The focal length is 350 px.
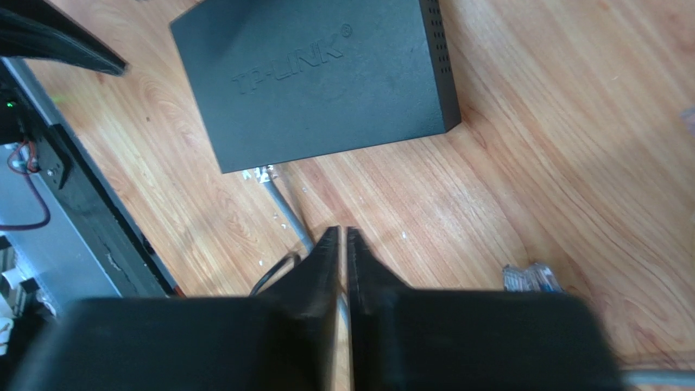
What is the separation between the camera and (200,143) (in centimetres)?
28.4

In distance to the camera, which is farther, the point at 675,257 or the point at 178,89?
the point at 178,89

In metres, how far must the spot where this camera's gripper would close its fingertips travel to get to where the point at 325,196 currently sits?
0.085

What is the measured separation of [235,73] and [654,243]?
0.724ft

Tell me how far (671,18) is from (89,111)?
1.500 ft

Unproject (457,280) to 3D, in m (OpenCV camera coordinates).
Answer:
(0.066, 0.049, 0.201)

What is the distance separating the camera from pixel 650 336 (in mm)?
158

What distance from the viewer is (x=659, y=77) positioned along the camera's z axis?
0.413ft

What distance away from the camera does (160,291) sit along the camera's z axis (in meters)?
0.426

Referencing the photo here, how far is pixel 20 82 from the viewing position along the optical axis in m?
0.422

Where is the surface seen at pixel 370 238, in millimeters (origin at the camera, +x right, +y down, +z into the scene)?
(17, 28, 225)

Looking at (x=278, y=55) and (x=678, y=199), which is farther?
(x=278, y=55)

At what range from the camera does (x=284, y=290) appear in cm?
8.0

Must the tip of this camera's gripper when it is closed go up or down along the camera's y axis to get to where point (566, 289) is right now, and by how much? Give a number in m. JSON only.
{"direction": "down", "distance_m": 0.029}

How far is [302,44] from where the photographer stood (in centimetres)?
17.3

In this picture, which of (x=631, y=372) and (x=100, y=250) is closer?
(x=631, y=372)

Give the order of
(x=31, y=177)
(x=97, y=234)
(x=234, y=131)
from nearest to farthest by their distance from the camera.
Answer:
(x=234, y=131)
(x=97, y=234)
(x=31, y=177)

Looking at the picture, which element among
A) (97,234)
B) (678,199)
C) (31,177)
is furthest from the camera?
(31,177)

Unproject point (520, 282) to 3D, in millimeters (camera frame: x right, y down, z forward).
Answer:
(91, 45, 178)

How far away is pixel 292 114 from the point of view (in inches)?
7.53

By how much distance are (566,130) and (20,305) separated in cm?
110.8

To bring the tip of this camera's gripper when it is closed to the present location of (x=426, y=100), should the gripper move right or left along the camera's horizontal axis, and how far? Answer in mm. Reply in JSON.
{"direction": "right", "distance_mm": 36}

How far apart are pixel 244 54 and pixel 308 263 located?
0.143 meters

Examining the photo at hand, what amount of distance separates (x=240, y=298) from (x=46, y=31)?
0.182 m

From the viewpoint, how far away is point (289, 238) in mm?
266

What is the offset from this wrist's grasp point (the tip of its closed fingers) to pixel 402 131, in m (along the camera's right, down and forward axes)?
(0.028, -0.046, 0.010)
